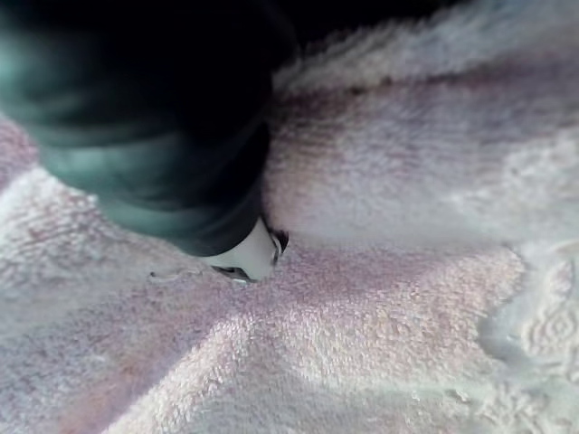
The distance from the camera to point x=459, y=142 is 9.6 centimetres.
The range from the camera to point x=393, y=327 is 11.3 centimetres.
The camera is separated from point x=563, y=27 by 7.7 centimetres.
